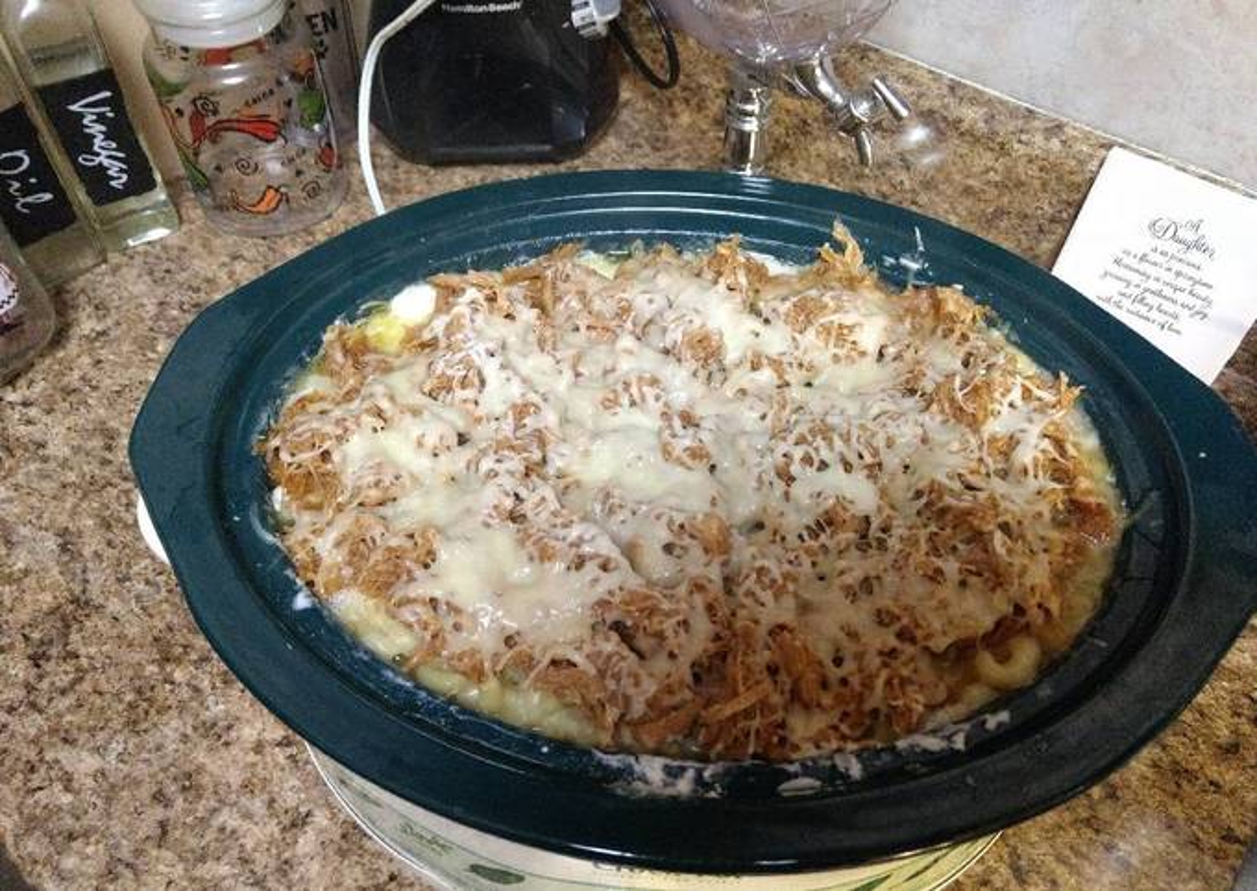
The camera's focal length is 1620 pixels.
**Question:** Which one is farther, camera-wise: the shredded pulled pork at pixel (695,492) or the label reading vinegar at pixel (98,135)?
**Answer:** the label reading vinegar

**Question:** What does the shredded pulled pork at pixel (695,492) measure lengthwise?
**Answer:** ~0.301 metres

